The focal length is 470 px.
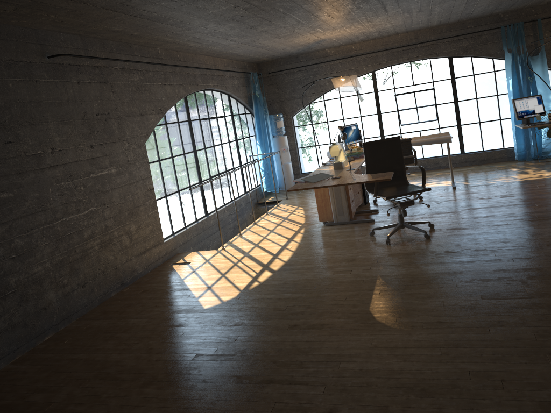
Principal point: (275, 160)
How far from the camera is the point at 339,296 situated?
366cm

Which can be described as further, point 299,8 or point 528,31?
point 528,31

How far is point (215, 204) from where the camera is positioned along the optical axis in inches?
218

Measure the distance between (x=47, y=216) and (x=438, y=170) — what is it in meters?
6.64

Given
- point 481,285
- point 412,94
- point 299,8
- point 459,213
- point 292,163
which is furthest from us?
point 412,94

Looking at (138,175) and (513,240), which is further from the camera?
(138,175)

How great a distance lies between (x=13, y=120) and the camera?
374 cm

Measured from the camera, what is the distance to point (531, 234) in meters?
4.32

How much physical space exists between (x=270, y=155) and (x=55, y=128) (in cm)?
390

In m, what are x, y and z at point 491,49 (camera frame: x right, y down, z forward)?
(3.68, -1.90, 8.11)

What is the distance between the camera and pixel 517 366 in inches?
94.5

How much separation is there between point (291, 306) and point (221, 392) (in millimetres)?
1102

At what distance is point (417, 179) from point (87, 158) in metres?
5.42

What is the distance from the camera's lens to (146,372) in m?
2.96

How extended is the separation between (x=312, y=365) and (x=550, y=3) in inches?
299

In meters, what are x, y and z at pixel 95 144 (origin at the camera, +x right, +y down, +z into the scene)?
(-1.75, -0.15, 4.61)

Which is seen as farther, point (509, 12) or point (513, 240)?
point (509, 12)

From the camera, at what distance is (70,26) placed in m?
4.19

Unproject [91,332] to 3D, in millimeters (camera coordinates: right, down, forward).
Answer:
(-1461, 1362, 3765)

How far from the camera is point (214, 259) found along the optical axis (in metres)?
5.23

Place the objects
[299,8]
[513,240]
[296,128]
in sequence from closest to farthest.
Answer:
[513,240] → [299,8] → [296,128]

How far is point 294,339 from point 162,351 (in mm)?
907

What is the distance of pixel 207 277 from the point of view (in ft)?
15.3
